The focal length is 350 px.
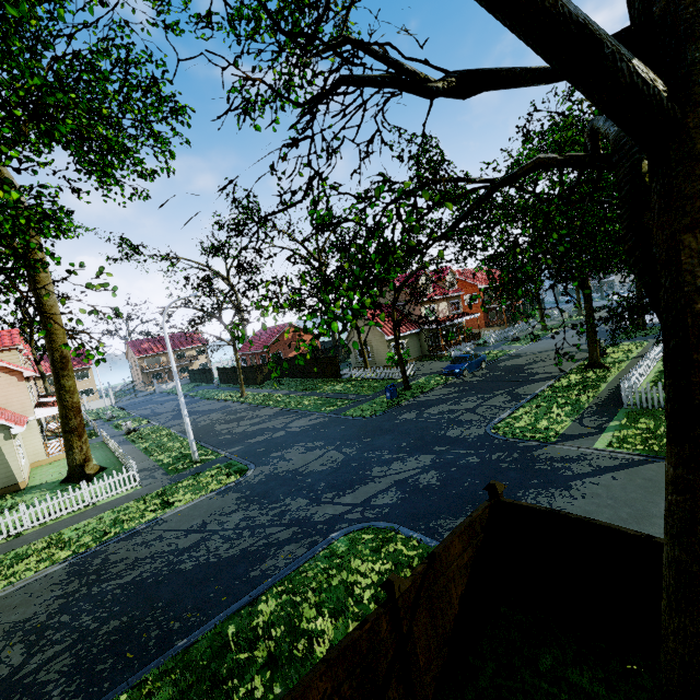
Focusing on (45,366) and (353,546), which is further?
(45,366)

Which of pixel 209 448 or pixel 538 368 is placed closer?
pixel 209 448

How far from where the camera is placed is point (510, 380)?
23016 millimetres

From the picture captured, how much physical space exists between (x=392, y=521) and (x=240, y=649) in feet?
15.7

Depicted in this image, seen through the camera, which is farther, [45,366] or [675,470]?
[45,366]

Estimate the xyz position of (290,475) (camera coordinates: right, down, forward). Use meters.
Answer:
(-2.51, 5.27, 14.72)

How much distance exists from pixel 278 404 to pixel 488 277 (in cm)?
2319

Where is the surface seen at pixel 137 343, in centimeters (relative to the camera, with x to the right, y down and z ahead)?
(-4183, -118, 6881)

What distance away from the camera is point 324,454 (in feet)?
53.5

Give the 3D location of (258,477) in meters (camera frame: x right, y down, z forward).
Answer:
(-3.95, 5.51, 15.13)

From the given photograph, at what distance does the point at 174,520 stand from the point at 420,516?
353 inches

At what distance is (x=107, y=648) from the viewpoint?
7.57 metres

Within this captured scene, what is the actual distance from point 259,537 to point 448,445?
8096mm

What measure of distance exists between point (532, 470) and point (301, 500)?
25.7 feet

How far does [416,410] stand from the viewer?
20.3m

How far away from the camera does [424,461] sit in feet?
44.5

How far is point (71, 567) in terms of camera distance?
36.1 feet

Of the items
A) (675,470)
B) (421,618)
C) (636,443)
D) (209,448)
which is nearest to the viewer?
(675,470)

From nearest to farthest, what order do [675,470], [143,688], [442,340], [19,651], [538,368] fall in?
1. [675,470]
2. [143,688]
3. [19,651]
4. [538,368]
5. [442,340]

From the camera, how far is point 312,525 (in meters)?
10.7

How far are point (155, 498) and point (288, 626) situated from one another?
35.0ft

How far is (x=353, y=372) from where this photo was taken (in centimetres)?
3325

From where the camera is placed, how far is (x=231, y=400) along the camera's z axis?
36.1 m
